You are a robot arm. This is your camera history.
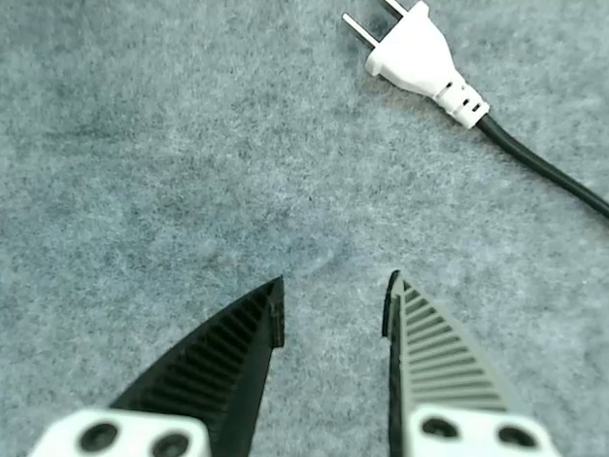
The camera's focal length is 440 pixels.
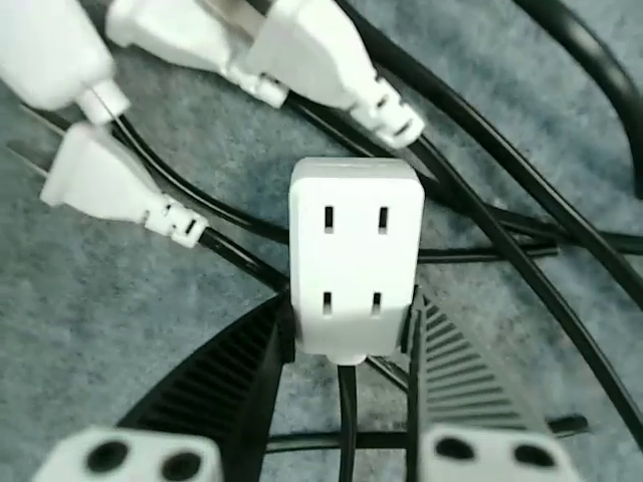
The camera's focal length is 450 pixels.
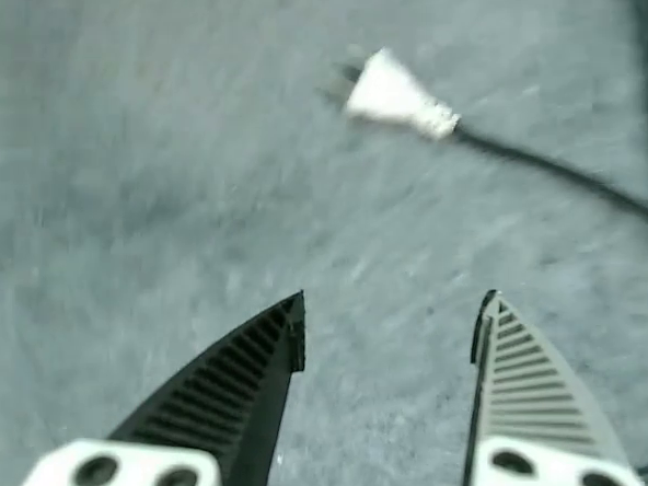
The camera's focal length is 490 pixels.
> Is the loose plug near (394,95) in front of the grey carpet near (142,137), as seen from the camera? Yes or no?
yes
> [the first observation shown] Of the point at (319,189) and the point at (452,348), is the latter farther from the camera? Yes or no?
no
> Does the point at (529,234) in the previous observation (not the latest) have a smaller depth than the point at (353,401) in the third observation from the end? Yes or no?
yes
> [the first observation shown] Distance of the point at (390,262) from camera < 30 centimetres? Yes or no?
yes
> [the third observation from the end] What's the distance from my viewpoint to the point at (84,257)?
~15.5 centimetres
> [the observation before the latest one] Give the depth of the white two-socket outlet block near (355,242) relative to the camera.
~10.3 centimetres
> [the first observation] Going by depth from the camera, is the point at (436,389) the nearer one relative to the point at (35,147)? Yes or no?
yes
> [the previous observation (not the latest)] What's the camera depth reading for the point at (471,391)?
~8.8 centimetres
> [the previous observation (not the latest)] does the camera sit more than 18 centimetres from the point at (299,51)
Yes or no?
no
